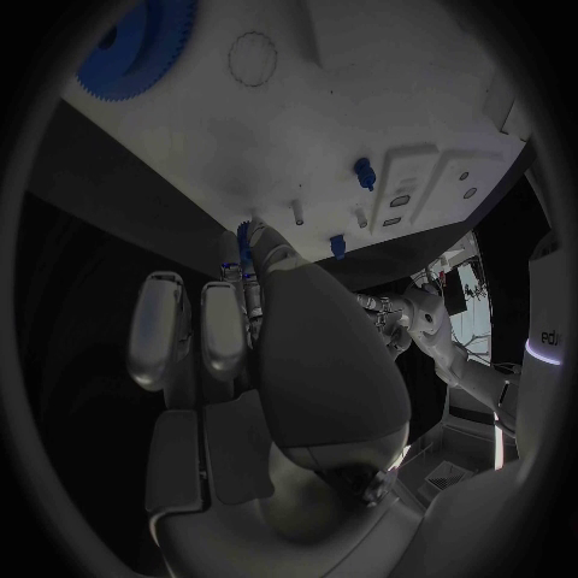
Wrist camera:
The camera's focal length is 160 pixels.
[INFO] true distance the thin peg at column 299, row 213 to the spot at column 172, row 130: 11 centimeters
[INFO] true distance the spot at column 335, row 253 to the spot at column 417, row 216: 12 centimeters
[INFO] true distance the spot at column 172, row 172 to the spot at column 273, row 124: 8 centimeters
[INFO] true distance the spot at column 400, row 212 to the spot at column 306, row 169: 13 centimeters
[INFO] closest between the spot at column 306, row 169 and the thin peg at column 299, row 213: The spot at column 306, row 169
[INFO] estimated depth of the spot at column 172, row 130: 6 centimeters
